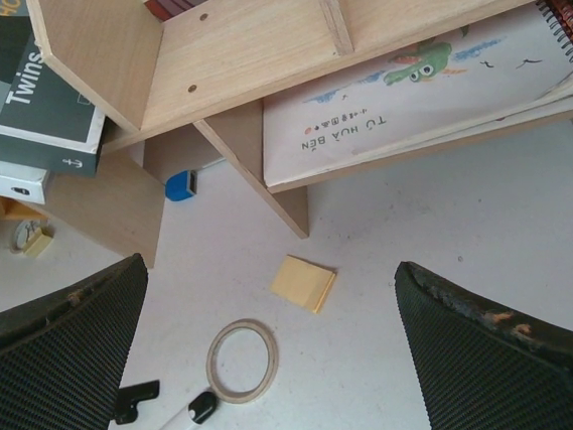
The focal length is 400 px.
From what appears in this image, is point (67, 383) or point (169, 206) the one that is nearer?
point (67, 383)

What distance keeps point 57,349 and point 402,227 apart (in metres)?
0.424

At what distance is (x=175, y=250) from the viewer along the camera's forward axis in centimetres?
59.8

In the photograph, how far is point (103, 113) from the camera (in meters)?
0.317

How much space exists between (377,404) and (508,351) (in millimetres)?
354

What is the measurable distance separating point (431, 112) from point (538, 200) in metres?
0.167

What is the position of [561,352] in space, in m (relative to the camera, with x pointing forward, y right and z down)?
(0.068, 0.046, 0.023)

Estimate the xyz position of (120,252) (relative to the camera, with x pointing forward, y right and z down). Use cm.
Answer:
(54.6, -23.1, 5.2)

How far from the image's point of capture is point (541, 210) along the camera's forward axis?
1.362ft

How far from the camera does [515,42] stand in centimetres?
35.1

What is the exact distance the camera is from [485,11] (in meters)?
0.248

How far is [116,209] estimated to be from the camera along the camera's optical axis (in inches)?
21.80

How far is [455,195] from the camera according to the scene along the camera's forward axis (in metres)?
0.459

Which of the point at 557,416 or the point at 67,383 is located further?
the point at 67,383

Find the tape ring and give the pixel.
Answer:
(243,360)

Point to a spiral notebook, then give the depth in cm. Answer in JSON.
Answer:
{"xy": [407, 97], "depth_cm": 37.4}

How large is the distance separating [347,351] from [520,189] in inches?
10.01

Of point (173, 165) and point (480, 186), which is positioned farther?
point (173, 165)

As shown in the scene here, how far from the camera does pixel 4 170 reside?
12.09 inches

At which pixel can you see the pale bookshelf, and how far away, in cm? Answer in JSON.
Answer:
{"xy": [226, 65], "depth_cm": 32.7}
